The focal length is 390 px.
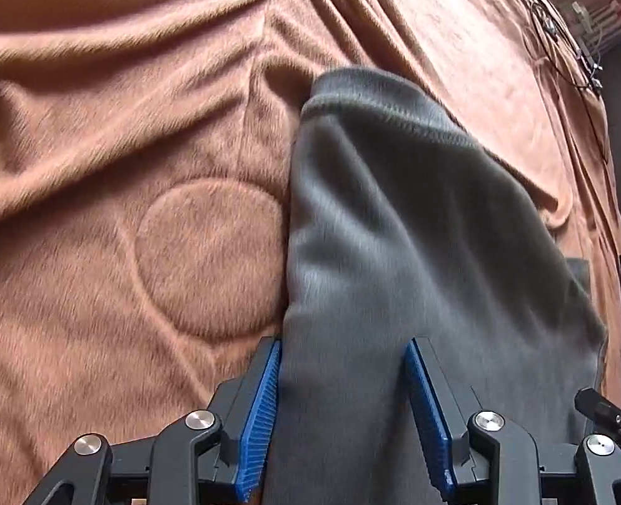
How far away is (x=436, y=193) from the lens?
0.500 feet

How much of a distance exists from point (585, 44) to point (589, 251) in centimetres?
135.6

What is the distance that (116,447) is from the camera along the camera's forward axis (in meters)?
0.07

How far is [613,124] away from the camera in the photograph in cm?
123.6

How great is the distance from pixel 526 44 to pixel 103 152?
552 mm

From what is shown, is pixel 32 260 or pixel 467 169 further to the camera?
pixel 467 169

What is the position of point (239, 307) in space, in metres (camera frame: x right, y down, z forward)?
(-0.023, 0.018, 0.124)

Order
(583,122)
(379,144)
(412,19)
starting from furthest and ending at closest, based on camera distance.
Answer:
1. (583,122)
2. (412,19)
3. (379,144)

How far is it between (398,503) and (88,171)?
147 mm

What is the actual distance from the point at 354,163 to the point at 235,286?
0.06 meters

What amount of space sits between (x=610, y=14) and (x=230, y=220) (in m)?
1.90

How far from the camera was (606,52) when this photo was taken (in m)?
1.21

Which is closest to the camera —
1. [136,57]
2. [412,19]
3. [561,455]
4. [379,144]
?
[561,455]

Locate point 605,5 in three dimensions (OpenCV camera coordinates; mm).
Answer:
(1299, -1121, 1075)

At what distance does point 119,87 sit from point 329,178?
0.08 metres

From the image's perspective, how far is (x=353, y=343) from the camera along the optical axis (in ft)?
0.39

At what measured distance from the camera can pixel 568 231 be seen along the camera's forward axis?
34.0 cm

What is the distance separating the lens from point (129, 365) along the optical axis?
98 millimetres

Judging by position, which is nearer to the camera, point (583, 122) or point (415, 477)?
point (415, 477)

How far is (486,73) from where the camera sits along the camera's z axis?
1.006 ft

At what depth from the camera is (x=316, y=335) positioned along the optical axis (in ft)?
0.38

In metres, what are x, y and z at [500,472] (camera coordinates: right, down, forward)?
(0.035, 0.043, 0.058)
